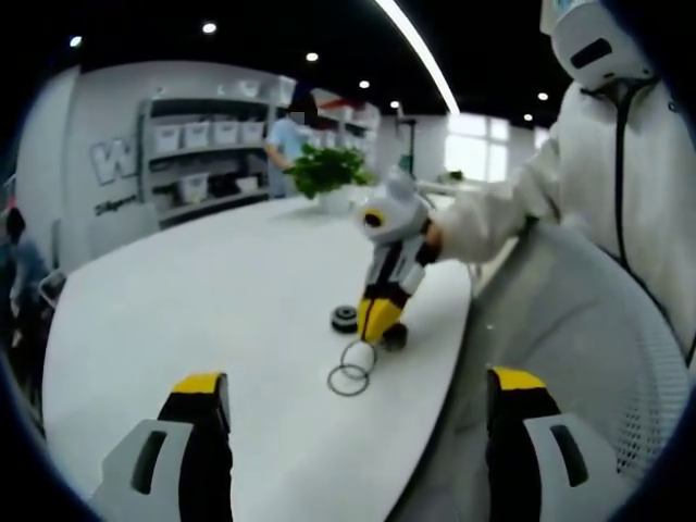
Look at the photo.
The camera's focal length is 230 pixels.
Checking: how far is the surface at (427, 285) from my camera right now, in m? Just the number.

0.422

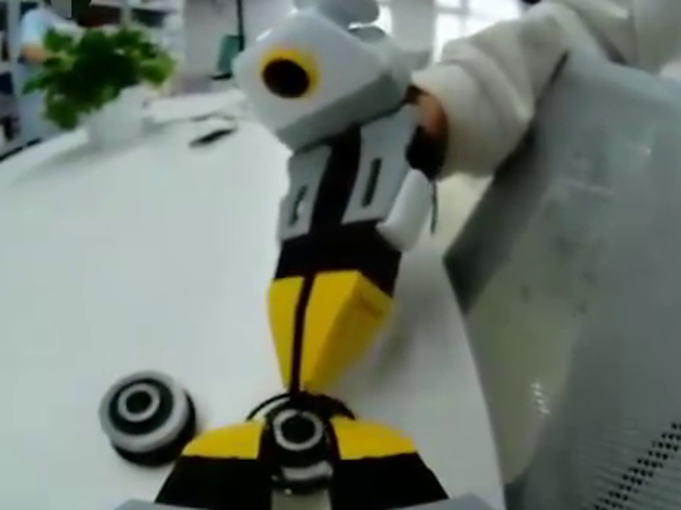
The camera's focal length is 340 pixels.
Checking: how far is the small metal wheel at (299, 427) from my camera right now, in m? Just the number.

0.119

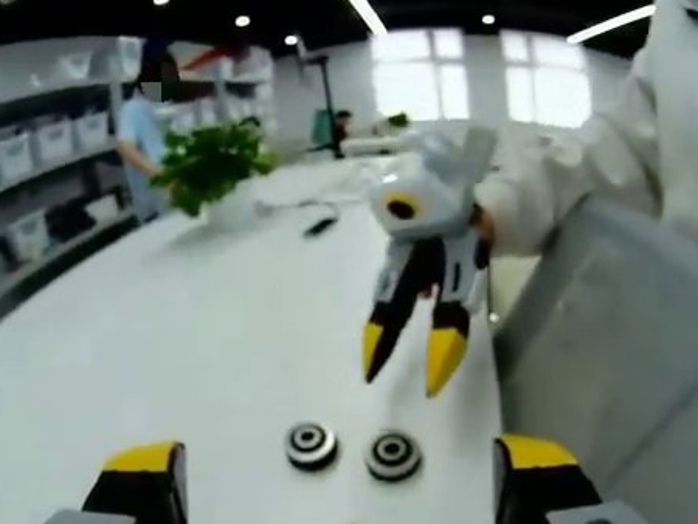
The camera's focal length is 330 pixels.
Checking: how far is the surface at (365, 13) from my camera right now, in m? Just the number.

3.330

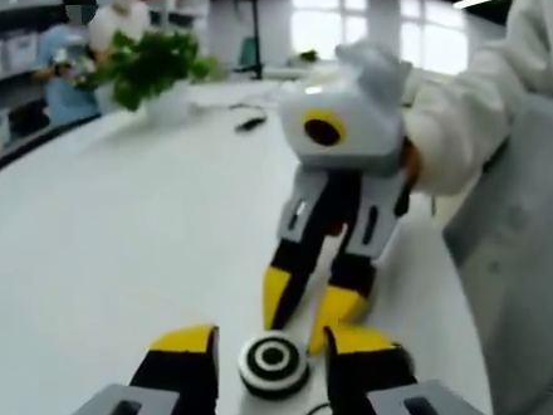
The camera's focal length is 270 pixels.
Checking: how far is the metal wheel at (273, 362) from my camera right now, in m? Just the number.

0.134

